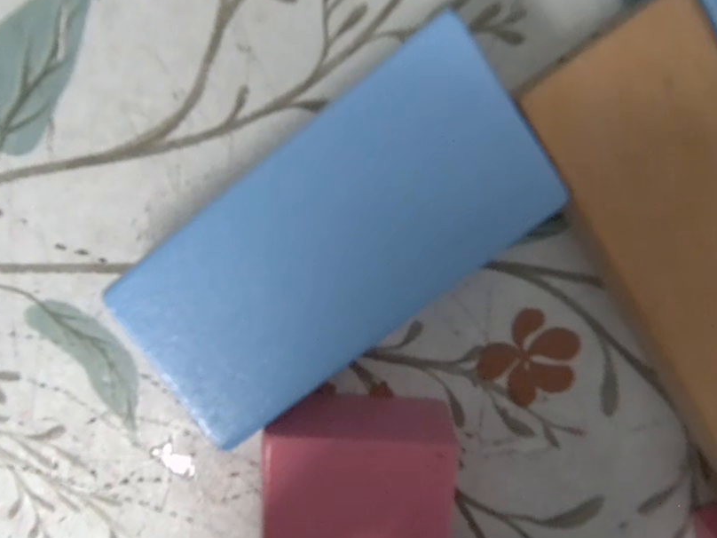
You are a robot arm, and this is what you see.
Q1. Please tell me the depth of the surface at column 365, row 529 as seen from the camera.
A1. 9.0 cm

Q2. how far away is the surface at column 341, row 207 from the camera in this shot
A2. 8.1 cm

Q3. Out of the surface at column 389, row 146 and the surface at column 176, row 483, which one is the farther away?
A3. The surface at column 176, row 483

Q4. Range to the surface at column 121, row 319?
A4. 8.5 cm

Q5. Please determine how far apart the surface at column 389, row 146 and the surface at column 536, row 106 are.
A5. 2.0 cm

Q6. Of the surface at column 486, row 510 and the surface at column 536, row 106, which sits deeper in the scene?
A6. The surface at column 486, row 510

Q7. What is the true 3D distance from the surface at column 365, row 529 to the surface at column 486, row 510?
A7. 2.7 cm

